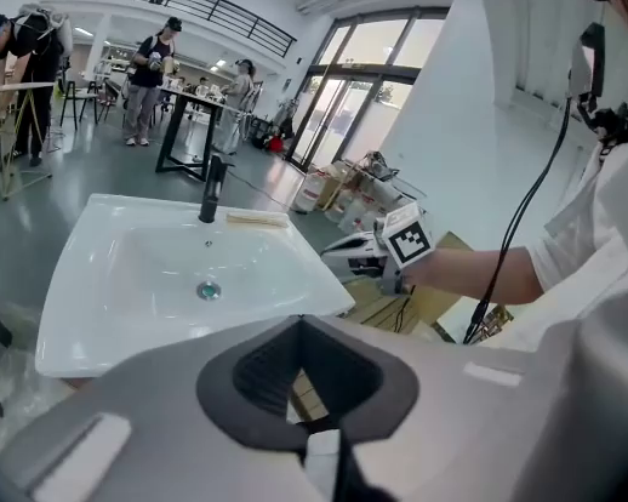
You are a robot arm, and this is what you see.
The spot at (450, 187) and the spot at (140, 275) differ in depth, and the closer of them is the spot at (140, 275).
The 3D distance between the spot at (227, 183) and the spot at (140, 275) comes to 1.89 metres.
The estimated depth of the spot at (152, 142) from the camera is 1.58 metres.
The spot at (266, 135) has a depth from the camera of 4.26 metres.
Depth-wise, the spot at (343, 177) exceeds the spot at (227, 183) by 0.60 metres.
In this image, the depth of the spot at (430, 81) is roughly 1.71 metres.
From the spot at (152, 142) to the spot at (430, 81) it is 3.94 metres.
